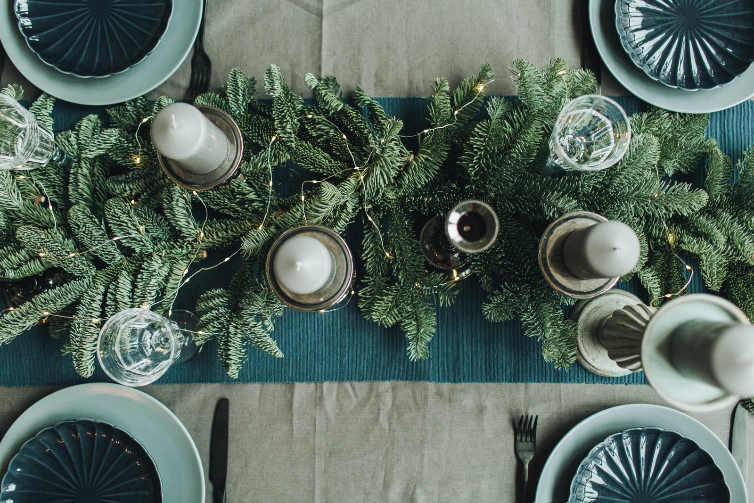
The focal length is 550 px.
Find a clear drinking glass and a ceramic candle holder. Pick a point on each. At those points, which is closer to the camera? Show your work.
Clear drinking glass: at (138, 346), depth ≈ 67.9 cm
Ceramic candle holder: at (670, 347), depth ≈ 52.8 cm
Compare the depths: 52.8 < 67.9
Closer: ceramic candle holder
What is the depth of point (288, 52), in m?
0.80
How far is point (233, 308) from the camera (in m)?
0.69
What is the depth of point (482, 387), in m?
0.76
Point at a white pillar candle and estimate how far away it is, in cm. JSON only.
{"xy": [188, 138], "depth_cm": 56.1}
